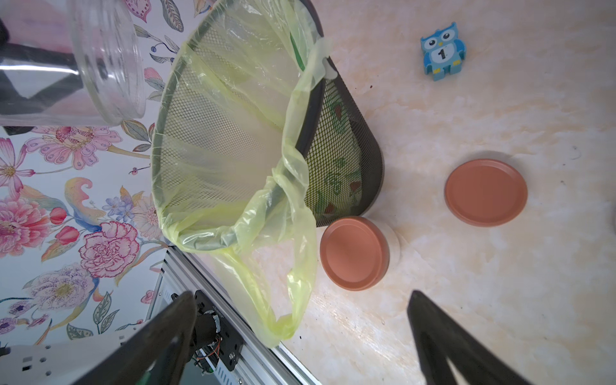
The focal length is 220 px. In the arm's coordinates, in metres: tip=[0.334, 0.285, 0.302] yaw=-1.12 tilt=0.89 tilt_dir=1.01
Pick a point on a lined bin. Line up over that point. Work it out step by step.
Lined bin: at (350, 140)
Going straight down, the gripper lands at: (406, 264)
Gap right in the image ≈ -0.016 m
Gap up in the image ≈ 0.127 m
Image right, in the arm's axes = (cos(yaw), sin(yaw)) = (cos(-1.12), sin(-1.12)) = (0.436, -0.900)
Image up, in the arm's axes = (-sin(yaw), cos(yaw)) = (0.900, 0.436)
Move = gap right · image right + gap up · image up = -0.016 · (0.436, -0.900) + 0.127 · (0.900, 0.436) = (0.107, 0.070) m
New position = tip + move = (0.334, 0.285) + (0.107, 0.070) = (0.441, 0.355) m
Length of the move = √(0.107² + 0.070²) = 0.128 m
Lined up to begin with (within 0.02 m)? 0.128 ≥ 0.02, so no
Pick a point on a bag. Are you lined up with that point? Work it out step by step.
Bag: at (292, 199)
Going straight down, the gripper lands at: (406, 264)
Gap right in the image ≈ -0.016 m
Gap up in the image ≈ 0.050 m
Image right, in the arm's axes = (cos(yaw), sin(yaw)) = (cos(-1.12), sin(-1.12)) = (0.436, -0.900)
Image up, in the arm's axes = (-sin(yaw), cos(yaw)) = (0.900, 0.436)
Move = gap right · image right + gap up · image up = -0.016 · (0.436, -0.900) + 0.050 · (0.900, 0.436) = (0.038, 0.036) m
New position = tip + move = (0.334, 0.285) + (0.038, 0.036) = (0.372, 0.321) m
Length of the move = √(0.038² + 0.036²) = 0.052 m
Lined up (within 0.02 m)? 0.052 ≥ 0.02, so no
